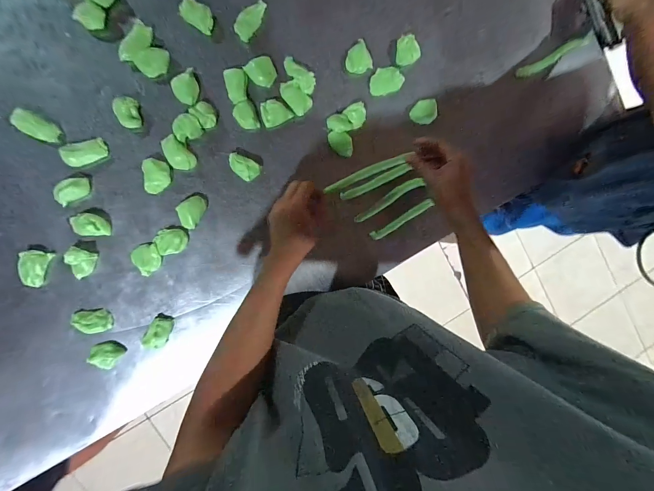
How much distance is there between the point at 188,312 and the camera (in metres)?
0.501

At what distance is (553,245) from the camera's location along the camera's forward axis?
1435 mm

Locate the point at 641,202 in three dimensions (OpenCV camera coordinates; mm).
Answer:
(551, -74, 509)

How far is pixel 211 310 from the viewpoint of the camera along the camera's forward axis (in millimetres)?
512

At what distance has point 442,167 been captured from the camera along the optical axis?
0.459 m

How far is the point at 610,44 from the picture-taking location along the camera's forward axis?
576 millimetres

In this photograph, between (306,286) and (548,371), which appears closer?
(548,371)

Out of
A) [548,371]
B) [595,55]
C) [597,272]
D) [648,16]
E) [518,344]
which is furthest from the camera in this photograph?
[597,272]

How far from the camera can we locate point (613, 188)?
542 mm

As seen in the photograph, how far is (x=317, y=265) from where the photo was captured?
541 mm

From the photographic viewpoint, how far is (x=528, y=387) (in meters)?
0.233

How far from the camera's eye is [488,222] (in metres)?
0.776

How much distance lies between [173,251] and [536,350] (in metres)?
0.516

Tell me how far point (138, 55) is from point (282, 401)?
0.564 m

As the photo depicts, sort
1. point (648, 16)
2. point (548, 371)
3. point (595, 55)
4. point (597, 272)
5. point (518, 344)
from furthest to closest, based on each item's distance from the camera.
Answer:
1. point (597, 272)
2. point (595, 55)
3. point (648, 16)
4. point (518, 344)
5. point (548, 371)

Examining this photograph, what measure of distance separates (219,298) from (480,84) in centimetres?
63.8

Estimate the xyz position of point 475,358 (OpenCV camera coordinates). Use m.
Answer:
(0.140, 0.107, 0.274)

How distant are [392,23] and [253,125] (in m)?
0.318

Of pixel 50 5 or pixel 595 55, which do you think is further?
pixel 595 55

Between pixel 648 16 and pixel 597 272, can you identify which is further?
pixel 597 272

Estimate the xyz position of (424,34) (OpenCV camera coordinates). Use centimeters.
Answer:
(17.9, -38.9, 53.7)

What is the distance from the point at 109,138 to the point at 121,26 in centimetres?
17.9

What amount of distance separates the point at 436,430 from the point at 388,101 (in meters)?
0.523
